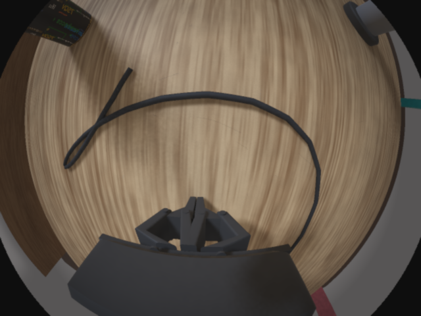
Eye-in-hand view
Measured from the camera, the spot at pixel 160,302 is 3 cm away.
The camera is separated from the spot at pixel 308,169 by 12 cm.
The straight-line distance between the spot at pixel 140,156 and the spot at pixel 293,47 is 17 cm.
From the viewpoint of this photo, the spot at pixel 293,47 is 9 cm away.
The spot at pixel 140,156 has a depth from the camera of 11 cm.
